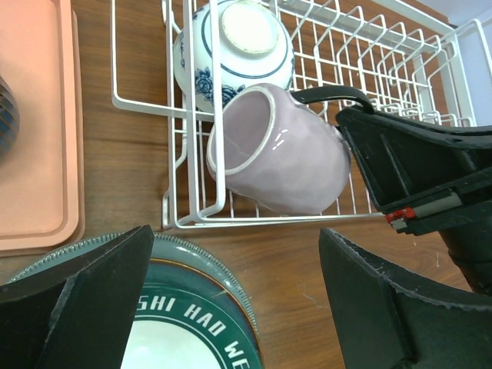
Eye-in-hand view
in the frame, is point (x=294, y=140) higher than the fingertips yes
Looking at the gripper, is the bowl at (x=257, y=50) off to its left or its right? right
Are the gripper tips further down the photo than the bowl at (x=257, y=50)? yes
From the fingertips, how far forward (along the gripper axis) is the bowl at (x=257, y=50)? approximately 16 centimeters
